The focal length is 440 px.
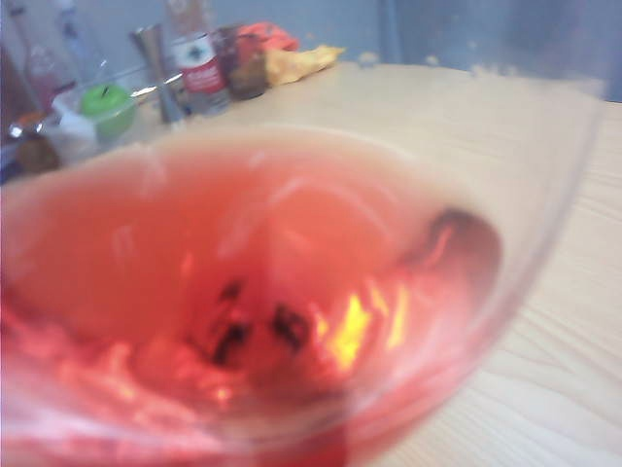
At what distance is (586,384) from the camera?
23.3 centimetres

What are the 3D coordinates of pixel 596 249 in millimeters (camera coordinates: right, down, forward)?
(201, 13, 319)

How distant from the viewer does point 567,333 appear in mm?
263

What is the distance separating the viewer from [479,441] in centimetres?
22.1

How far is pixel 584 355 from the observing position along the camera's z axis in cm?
24.8

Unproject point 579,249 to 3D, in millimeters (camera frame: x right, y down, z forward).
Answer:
(191, 13, 323)

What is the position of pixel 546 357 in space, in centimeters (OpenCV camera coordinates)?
(13.1, 7.1, 25.3)

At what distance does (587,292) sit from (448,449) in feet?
0.477

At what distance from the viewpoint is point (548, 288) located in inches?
11.72

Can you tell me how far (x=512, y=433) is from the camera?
22.0cm

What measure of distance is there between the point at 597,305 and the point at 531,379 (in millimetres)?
75

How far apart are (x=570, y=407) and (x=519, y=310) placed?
71 millimetres

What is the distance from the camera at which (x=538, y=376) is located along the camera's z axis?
0.244 m

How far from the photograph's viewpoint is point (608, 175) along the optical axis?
1.304 ft

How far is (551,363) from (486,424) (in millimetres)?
56

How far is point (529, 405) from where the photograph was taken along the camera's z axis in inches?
9.10

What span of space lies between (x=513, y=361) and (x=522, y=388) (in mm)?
19
